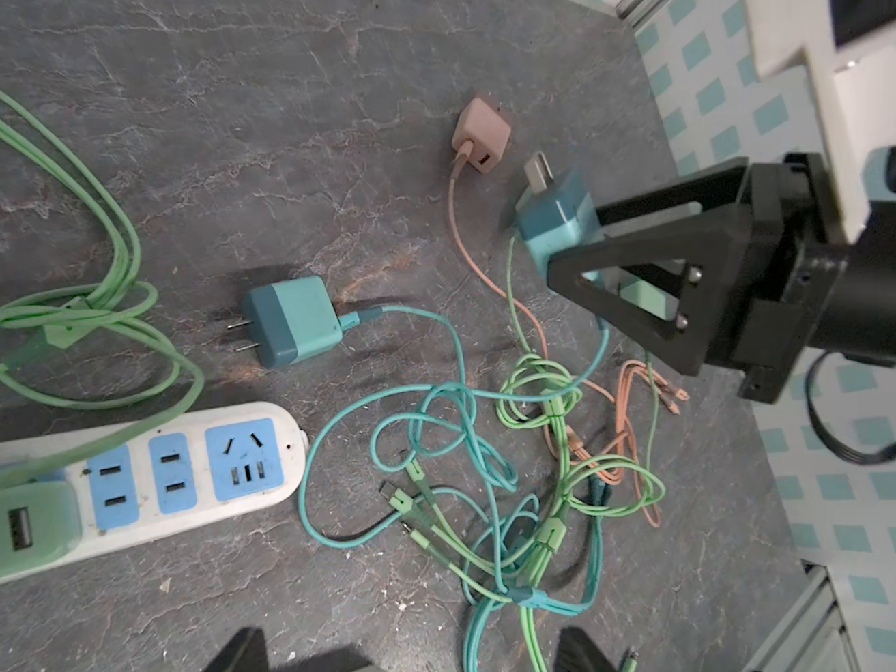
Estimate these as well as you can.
Should the gripper translate right or left in the image frame to decrease separation from the teal plug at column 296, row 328?
Answer:
left
To line up with the gripper, should the large power strip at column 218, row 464 travel right or left across the picture?
Answer:
right
Which way does the teal plug have to go in the picture to reach the large power strip? Up or down?
Answer:
down
